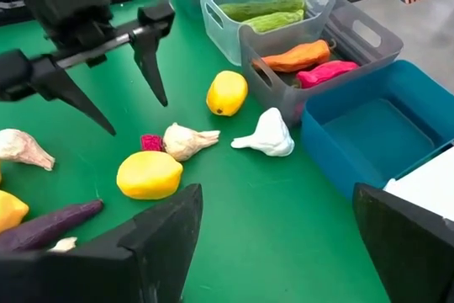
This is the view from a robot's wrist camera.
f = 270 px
gripper-frame up/down to the grey bin near (335,52):
Up by 4.9 centimeters.
the grey bin near (335,52) lateral displacement from the gripper axis:
Right by 13.4 centimeters.
the grey bin near (335,52) approach depth from the jaw tips:
40.4 centimeters.
